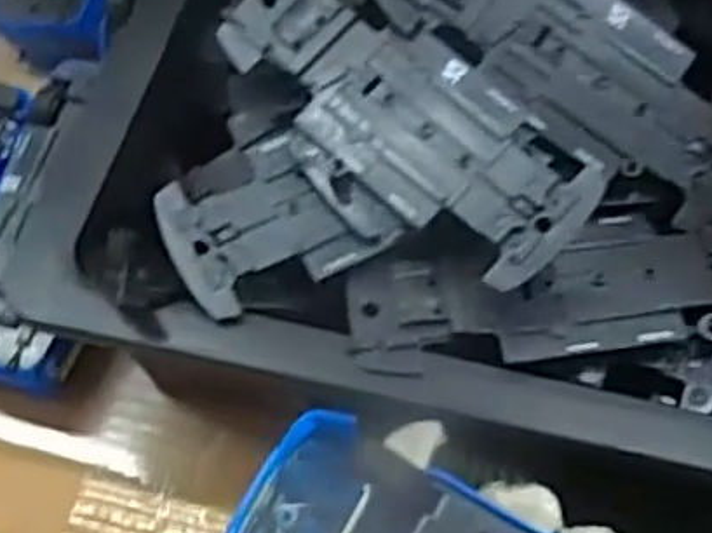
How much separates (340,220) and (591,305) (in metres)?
0.079

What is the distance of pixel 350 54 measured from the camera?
312mm

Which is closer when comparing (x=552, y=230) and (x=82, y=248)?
(x=552, y=230)

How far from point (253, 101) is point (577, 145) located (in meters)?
0.106

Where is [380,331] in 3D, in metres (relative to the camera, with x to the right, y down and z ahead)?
(0.007, 0.019, 0.292)

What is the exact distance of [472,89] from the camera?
0.302 metres

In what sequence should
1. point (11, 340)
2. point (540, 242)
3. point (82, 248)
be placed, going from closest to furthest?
point (540, 242) < point (82, 248) < point (11, 340)

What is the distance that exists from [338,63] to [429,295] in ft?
0.252

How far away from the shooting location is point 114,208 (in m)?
0.326

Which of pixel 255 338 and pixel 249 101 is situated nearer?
pixel 255 338

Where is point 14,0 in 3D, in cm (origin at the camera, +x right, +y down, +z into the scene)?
(-14.7, -11.5, 44.5)

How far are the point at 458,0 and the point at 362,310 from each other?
9.8cm

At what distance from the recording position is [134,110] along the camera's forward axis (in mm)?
339

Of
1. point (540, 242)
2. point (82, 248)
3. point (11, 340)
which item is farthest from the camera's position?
point (11, 340)

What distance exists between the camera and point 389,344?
29.0cm

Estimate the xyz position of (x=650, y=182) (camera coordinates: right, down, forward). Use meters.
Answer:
(0.092, -0.026, 0.313)

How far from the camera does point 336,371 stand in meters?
0.292

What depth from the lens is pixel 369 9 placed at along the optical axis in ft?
1.033

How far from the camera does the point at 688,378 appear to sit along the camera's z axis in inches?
11.41

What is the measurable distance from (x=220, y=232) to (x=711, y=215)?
0.491 feet

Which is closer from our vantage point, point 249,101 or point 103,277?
point 103,277

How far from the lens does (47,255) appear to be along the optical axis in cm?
30.8

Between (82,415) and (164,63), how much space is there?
0.457 feet
